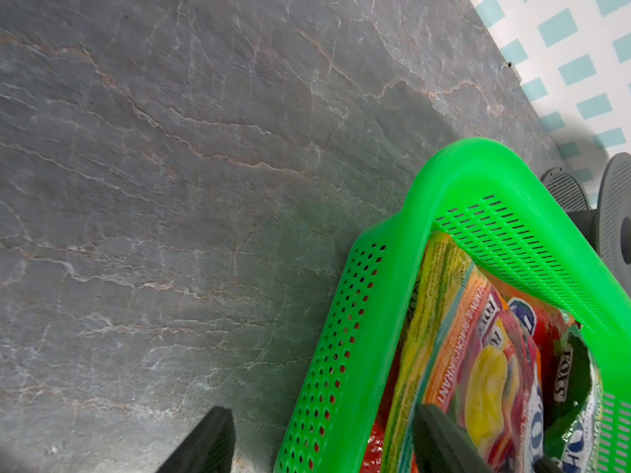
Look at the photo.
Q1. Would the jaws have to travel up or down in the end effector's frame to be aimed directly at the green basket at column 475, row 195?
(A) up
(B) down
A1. (A) up

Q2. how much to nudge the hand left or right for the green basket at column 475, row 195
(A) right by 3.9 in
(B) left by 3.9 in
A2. (A) right by 3.9 in

